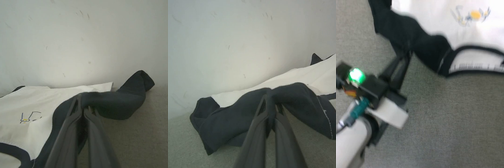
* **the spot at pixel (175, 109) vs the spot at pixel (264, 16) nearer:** The spot at pixel (264, 16)
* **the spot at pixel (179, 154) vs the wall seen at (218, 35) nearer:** The spot at pixel (179, 154)
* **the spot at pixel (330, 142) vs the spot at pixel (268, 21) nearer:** The spot at pixel (330, 142)
